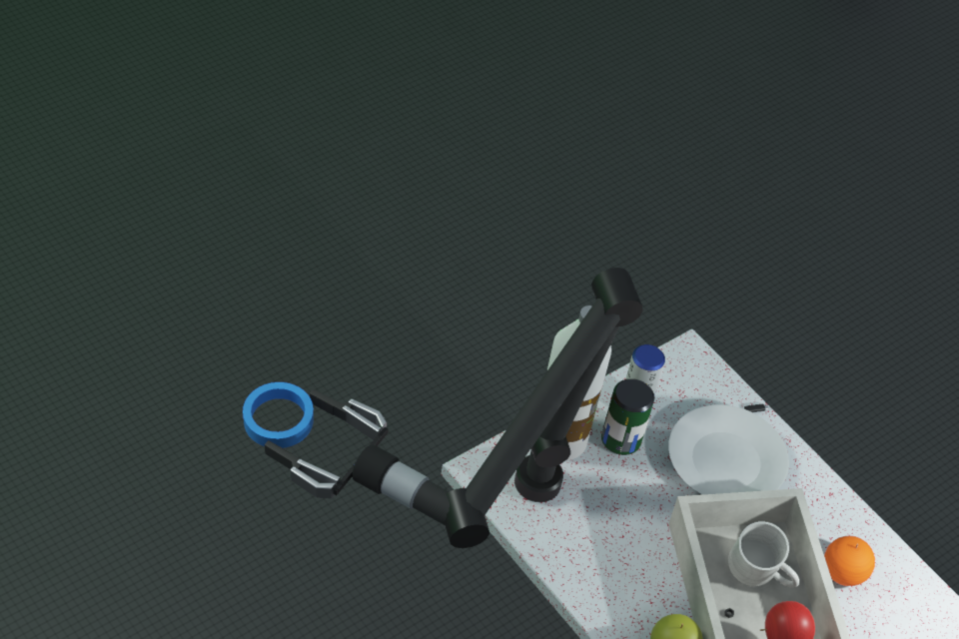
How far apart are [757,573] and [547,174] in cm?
172.0

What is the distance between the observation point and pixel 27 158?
413.8 centimetres

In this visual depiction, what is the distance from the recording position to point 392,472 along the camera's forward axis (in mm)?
2520

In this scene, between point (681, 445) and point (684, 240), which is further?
point (684, 240)

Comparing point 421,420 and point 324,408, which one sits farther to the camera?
point 421,420

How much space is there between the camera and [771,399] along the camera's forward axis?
3.93 m

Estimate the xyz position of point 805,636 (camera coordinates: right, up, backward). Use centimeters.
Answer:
(47.0, -45.7, -265.1)

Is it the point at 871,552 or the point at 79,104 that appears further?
the point at 79,104

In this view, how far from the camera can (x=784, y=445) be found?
2.96 meters

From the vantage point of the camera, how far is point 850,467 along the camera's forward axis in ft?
12.57

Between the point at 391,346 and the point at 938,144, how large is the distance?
152.4 centimetres

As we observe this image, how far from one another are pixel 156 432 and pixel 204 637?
48.1 cm

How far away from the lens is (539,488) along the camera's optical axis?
2840mm

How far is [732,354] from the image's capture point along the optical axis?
399.6 cm

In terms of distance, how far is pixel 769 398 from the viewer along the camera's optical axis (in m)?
3.93

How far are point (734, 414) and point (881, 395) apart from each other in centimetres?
106.8

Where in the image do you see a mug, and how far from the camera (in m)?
(761, 556), 2.822 m

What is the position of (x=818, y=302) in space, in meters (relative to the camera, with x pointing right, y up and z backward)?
(0.760, 0.039, -4.125)

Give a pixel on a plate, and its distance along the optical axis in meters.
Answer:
[727,451], 2.966 meters
